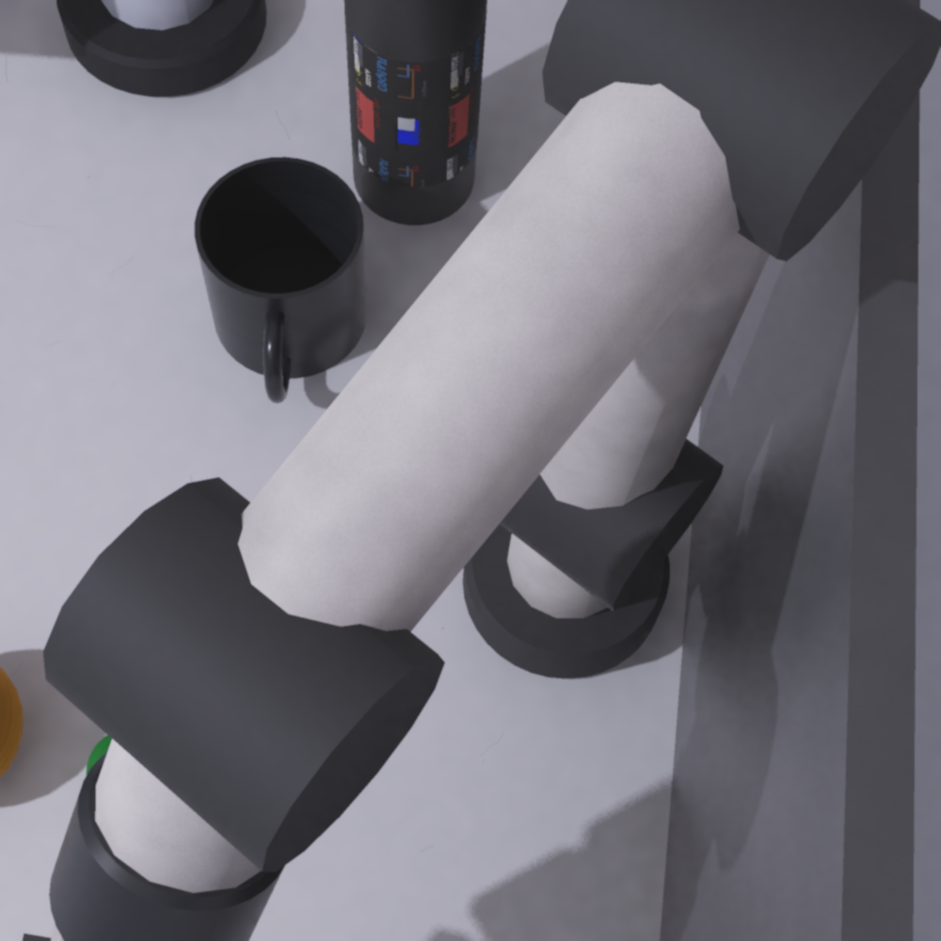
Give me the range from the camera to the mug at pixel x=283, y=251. 90.0 cm
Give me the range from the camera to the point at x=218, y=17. 93.4 cm
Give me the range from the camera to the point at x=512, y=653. 78.2 cm
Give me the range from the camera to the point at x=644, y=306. 44.2 cm
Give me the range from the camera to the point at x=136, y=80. 93.1 cm
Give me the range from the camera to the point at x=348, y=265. 79.7 cm
